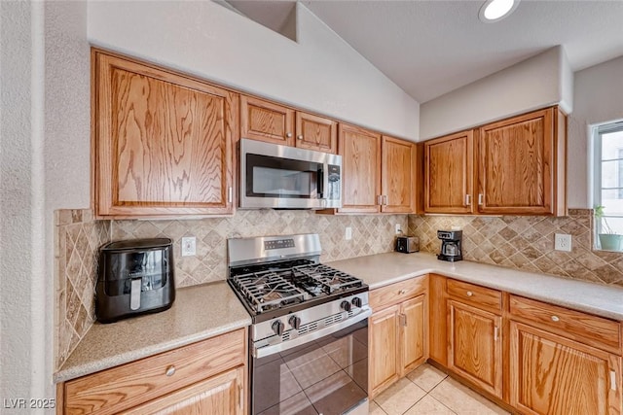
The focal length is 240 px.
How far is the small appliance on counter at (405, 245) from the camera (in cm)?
262.9
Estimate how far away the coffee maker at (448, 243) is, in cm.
229.1
